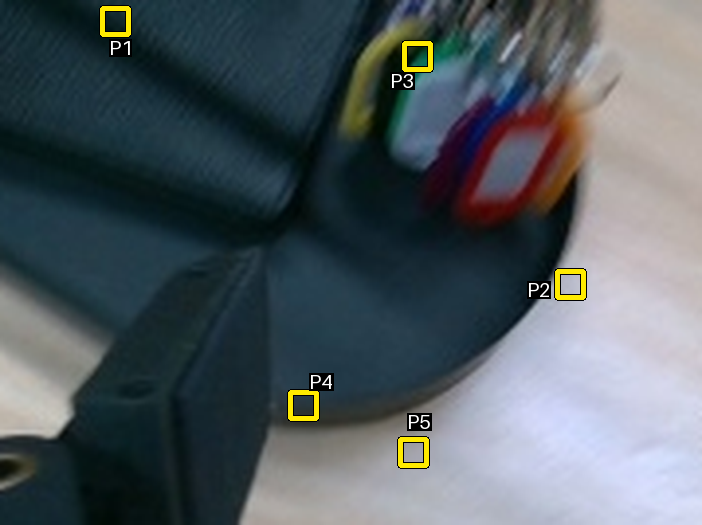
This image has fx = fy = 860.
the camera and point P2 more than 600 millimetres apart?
no

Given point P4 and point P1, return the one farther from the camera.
point P1

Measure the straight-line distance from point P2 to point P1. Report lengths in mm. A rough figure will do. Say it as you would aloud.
one hundred fifty-eight millimetres

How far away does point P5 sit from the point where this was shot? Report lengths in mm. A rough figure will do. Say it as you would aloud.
two hundred thirty millimetres

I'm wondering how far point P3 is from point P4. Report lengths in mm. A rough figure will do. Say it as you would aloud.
ninety-nine millimetres

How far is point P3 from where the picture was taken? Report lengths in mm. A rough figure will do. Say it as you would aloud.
two hundred thirty-four millimetres

